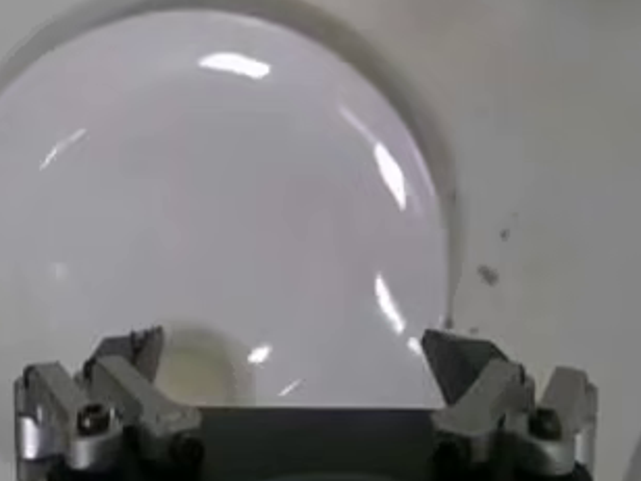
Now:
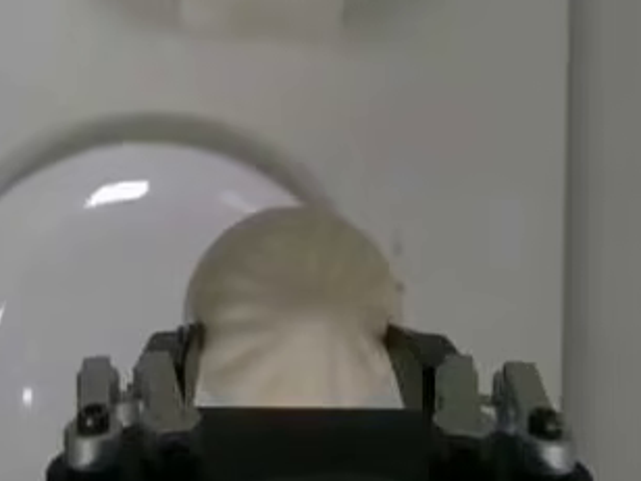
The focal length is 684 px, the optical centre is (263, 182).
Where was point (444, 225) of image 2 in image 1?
[570, 224]
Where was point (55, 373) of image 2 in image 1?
[99, 240]
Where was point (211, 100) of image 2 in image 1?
[358, 0]
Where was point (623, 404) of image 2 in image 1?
out of view
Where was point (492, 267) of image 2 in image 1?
[607, 288]
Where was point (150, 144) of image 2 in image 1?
[279, 24]
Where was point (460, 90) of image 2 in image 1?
out of view
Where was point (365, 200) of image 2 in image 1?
[491, 167]
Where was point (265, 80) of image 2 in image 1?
out of view
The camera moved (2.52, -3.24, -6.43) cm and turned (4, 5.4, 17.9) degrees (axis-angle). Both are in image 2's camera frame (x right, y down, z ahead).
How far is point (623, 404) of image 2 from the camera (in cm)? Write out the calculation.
Same point in image 1: out of view, so can't triangulate
Depth ≈ 53.0 cm
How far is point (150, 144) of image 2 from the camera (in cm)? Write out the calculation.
Same point in image 1: (279, 24)
Lens distortion: small
Corrected for the turn = (279, 24) rotated by (-4, -5.4, -17.9) degrees = (174, 85)
Disparity in y = 85 - 144 = -59 px
Pixels from centre = 85 - 182 = -97 px
Depth = (focal length × move down - pixels from centre × move ahead) / disparity = (684 × (-3.24) - (-97) × (-6.43)) / (-59) = (-2216.16 - 623.71) / (-59) = -2839.87 / (-59) = 48.1 cm
